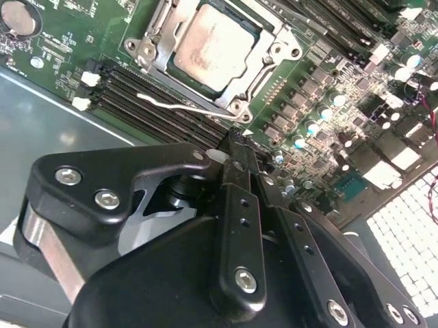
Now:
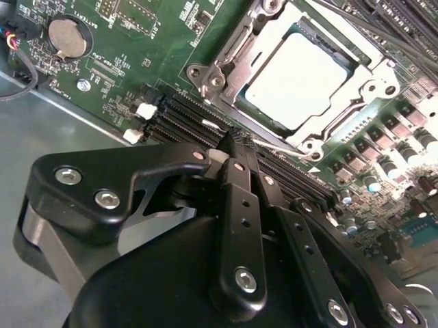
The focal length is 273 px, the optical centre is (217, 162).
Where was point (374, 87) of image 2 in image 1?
[279, 49]
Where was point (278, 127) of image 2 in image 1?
[207, 91]
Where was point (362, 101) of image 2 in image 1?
[272, 62]
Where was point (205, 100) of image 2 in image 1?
[142, 70]
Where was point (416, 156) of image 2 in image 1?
[330, 112]
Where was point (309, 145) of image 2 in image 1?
[236, 106]
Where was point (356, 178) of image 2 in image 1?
[285, 137]
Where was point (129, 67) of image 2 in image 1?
[75, 44]
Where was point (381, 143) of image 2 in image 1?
[296, 101]
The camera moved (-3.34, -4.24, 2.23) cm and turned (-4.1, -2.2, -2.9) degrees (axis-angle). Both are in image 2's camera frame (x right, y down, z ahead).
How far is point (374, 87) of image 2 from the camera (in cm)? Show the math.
Same point in image 1: (279, 49)
Lens distortion: small
With the camera's turn undone = (279, 49) rotated by (4.1, 2.2, 2.9) degrees = (299, 28)
Disparity in x = 299 - 374 = -75 px
Pixels from centre = 299 - 217 = 82 px
Depth = (focal length * move right - pixels from centre * move ahead) / disparity = (273 * (-3.34) - 82 * 2.23) / (-75) = (-911.82 - 182.86) / (-75) = -1094.68 / (-75) = 14.6 cm
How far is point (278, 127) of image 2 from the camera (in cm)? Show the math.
Same point in image 1: (207, 91)
Lens distortion: small
With the camera's turn undone = (207, 91) rotated by (4.1, 2.2, 2.9) degrees = (222, 70)
Disparity in y = 70 - 127 = -57 px
Pixels from centre = 70 - 162 = -92 px
Depth = (focal length * move down - pixels from centre * move ahead) / disparity = (273 * (-4.24) - (-92) * 2.23) / (-57) = (-1157.52 - (-205.16)) / (-57) = -952.36 / (-57) = 16.7 cm
